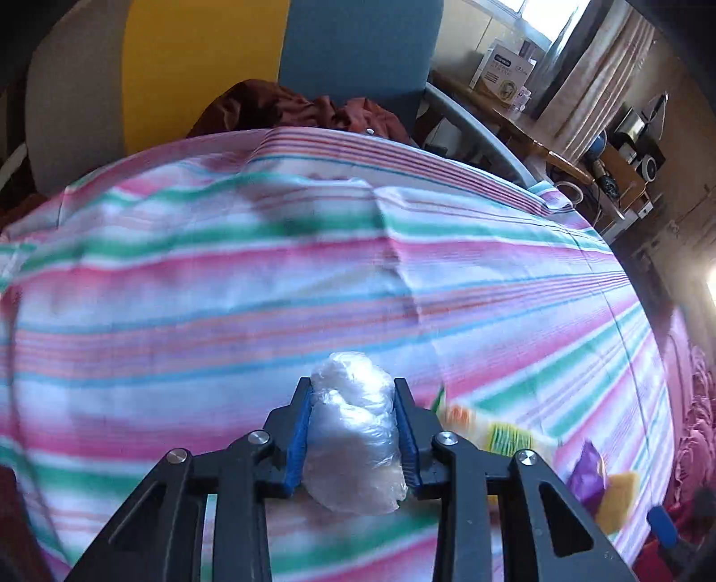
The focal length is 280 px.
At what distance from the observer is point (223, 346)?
12.3 centimetres

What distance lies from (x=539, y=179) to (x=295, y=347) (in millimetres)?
912

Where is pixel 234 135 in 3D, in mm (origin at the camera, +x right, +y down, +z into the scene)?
(-101, -153, 186)

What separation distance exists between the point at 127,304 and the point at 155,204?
0.076 meters

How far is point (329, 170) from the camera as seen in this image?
195 millimetres

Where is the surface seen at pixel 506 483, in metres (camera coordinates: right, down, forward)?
(0.046, 0.050, 0.060)

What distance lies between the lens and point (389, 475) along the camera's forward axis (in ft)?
0.280

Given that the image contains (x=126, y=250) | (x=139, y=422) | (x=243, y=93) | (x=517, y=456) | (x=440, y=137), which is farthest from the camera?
(x=440, y=137)

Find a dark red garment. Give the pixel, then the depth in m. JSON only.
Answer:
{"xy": [287, 108], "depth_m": 0.280}

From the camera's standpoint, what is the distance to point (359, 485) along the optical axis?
0.280 feet

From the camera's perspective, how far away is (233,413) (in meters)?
0.111

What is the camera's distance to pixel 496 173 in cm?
42.1

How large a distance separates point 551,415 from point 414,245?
16.4cm

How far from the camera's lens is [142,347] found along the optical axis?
0.109 m

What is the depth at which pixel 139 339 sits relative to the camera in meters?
0.110

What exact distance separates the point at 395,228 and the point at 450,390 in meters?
0.110

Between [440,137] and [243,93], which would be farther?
[440,137]

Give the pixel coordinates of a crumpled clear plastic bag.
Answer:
[354,425]
